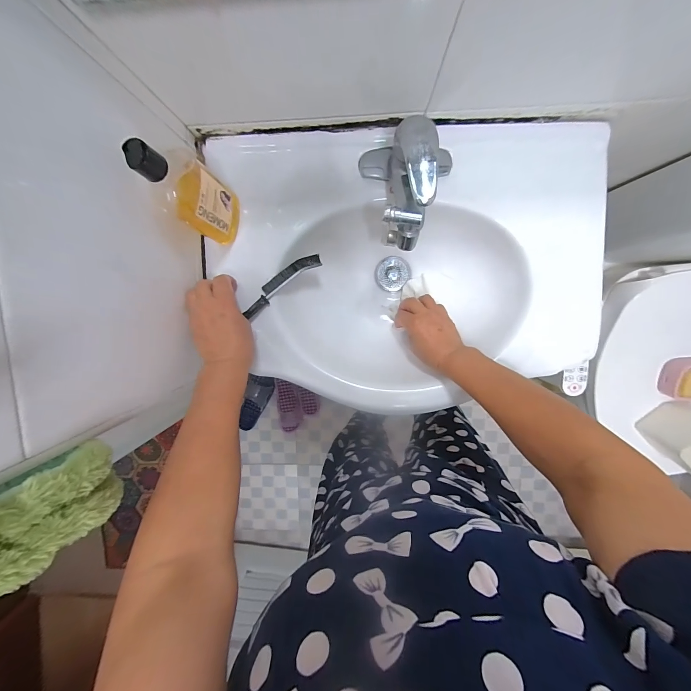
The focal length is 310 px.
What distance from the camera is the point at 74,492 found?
8.82 inches

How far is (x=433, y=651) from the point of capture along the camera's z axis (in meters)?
0.19

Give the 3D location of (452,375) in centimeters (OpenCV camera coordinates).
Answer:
(14.9, 4.2, 42.6)

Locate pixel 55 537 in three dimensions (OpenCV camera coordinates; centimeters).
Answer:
(-19.6, 13.0, 20.7)

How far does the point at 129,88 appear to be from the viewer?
32.6cm

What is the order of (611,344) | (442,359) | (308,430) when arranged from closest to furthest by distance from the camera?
1. (442,359)
2. (611,344)
3. (308,430)

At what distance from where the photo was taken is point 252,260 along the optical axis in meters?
0.47

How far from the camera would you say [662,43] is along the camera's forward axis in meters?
0.42

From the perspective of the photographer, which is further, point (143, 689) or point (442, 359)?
point (442, 359)

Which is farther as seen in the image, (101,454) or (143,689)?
(101,454)

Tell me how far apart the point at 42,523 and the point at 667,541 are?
1.314 feet

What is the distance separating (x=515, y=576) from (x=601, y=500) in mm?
103

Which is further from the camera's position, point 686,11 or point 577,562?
point 686,11

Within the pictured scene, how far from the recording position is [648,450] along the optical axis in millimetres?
721

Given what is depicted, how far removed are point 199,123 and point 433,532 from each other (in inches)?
22.12

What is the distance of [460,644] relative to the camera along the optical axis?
0.611 feet

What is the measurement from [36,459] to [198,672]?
0.609 ft

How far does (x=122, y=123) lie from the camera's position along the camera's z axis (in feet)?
1.03

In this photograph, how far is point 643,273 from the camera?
64.0cm

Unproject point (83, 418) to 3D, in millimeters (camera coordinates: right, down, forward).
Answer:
(-244, 68, 285)

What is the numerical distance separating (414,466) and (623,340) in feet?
1.95

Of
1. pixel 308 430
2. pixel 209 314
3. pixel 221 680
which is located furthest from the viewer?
pixel 308 430

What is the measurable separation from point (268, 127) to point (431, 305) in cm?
36.0
